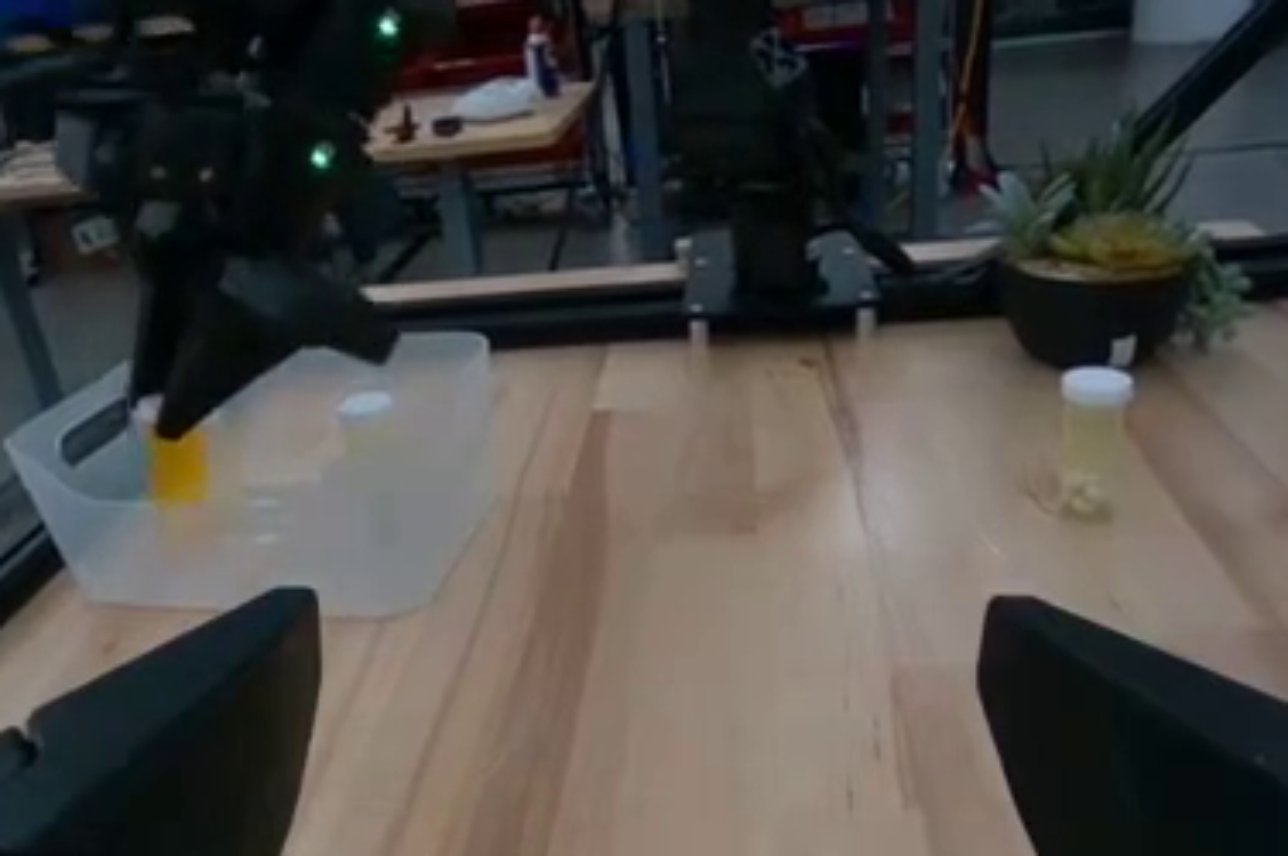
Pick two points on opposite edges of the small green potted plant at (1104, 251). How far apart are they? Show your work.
Actual size ≈ 12.2 cm
Endpoints: (1062, 159), (1150, 352)
Size in pixels = √((1150 − 1062)² + (352 − 159)²) = 212 px
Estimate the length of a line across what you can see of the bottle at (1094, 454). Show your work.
Actual size ≈ 6.7 cm
Endpoints: (1092, 519), (1098, 368)
Size in pixels = √((1098 − 1092)² + (519 − 368)²) = 151 px
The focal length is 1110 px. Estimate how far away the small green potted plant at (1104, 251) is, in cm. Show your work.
Depth = focal length × actual size / size in pixels = 1110 × 12.2 / 212 = 63.9 cm
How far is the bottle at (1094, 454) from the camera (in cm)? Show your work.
Depth = focal length × actual size / size in pixels = 1110 × 6.7 / 151 = 49.3 cm
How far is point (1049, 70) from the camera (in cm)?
504.6
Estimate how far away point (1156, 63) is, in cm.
484.2
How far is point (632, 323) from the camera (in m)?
0.754
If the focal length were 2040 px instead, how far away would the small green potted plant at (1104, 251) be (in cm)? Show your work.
Depth = focal length × actual size / size in pixels = 2040 × 12.2 / 212 = 117.4 cm
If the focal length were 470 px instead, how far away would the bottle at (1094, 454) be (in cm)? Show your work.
Depth = focal length × actual size / size in pixels = 470 × 6.7 / 151 = 20.9 cm
